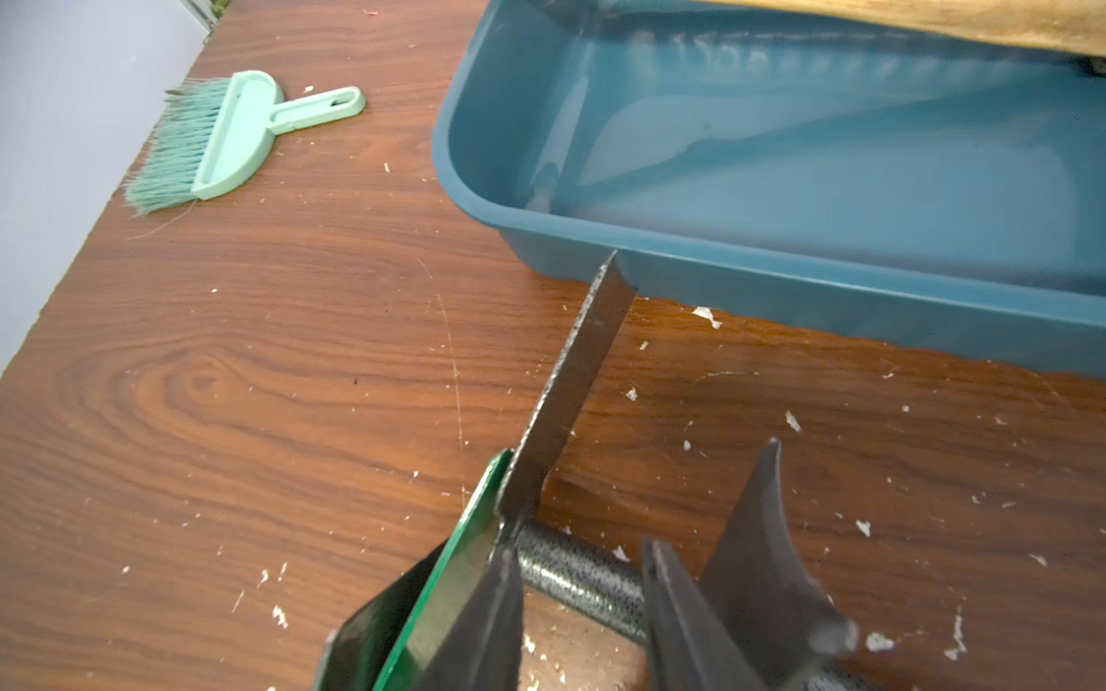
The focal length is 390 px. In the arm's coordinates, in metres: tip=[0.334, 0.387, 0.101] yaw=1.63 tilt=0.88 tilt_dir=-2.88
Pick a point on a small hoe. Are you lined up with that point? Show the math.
Small hoe: at (574, 575)
Going straight down, the gripper lands at: (623, 554)
Error right in the image ≈ -0.018 m
Error up in the image ≈ -0.006 m
Image right, in the arm's axes = (cos(yaw), sin(yaw)) = (cos(1.63), sin(1.63)) = (-0.059, 0.998)
Image up, in the arm's axes = (-sin(yaw), cos(yaw)) = (-0.998, -0.059)
Move = error right * image right + error up * image up = -0.018 * (-0.059, 0.998) + (-0.006) * (-0.998, -0.059) = (0.007, -0.018) m
Target = tip + move = (0.334, 0.387) + (0.007, -0.018) = (0.341, 0.369) m
Distance to move = sqrt(0.007^2 + (-0.018)^2) = 0.019 m
Lined up (within 0.02 m)? 0.019 < 0.02, so yes
